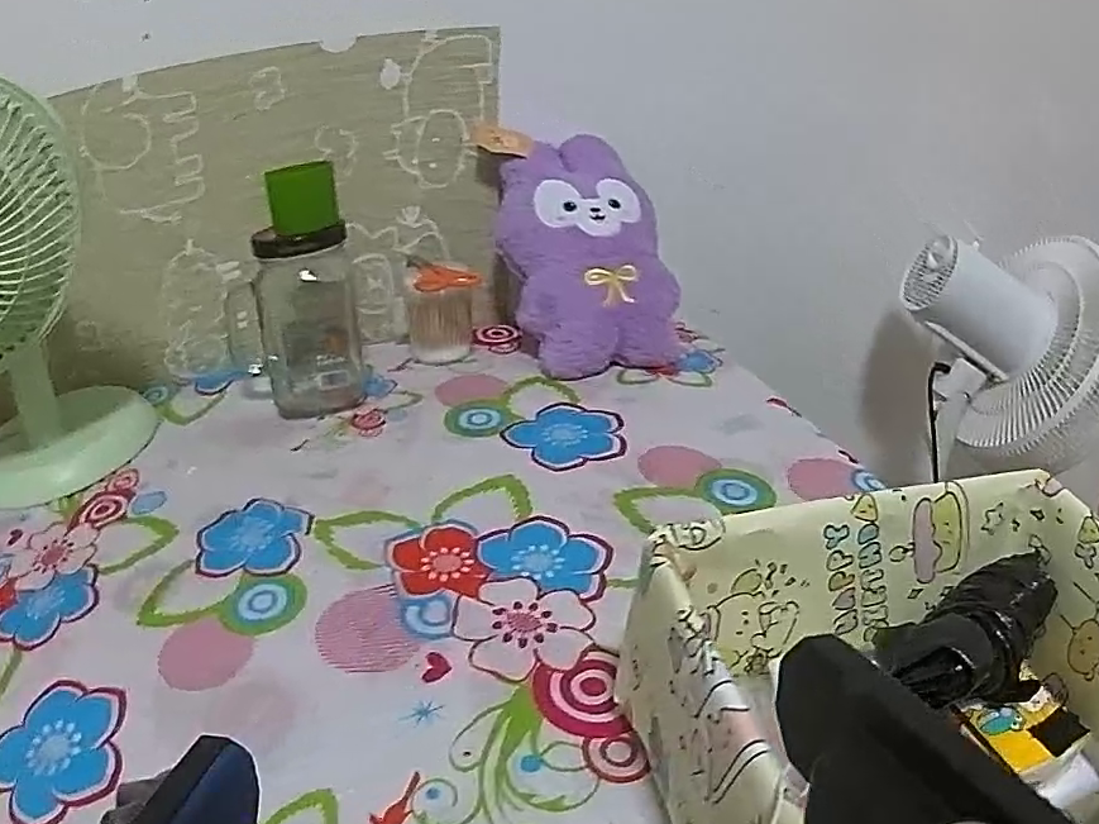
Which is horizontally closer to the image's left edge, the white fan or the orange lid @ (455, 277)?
The orange lid.

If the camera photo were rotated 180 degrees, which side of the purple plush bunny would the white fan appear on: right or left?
Left.

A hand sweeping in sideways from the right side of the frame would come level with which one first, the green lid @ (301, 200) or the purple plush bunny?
The purple plush bunny.

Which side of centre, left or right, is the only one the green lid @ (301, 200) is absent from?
Right.

